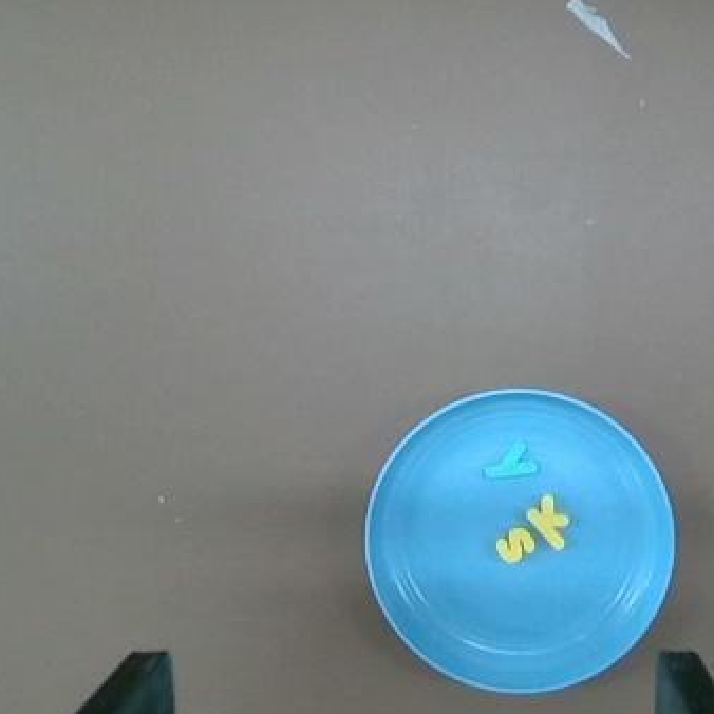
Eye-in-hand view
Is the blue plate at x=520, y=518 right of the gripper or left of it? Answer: Right
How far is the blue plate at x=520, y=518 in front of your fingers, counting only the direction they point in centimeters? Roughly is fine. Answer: 37 cm
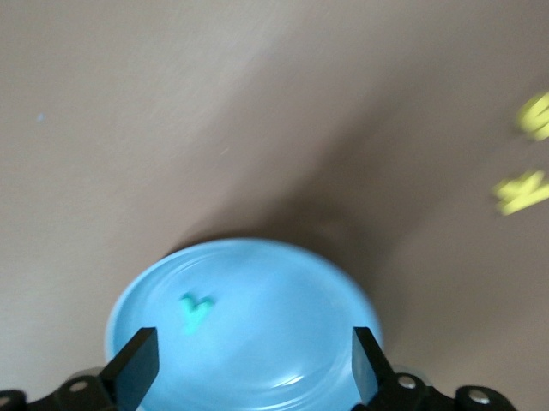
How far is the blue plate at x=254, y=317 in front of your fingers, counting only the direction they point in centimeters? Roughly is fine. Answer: 9 cm
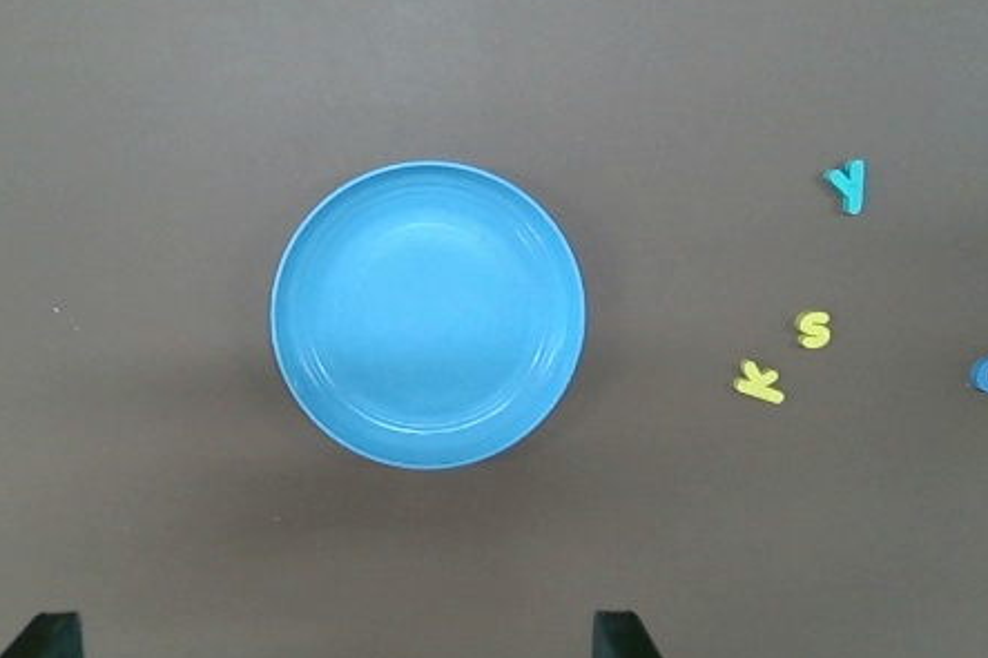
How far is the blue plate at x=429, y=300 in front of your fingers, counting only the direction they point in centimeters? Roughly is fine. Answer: 40 cm
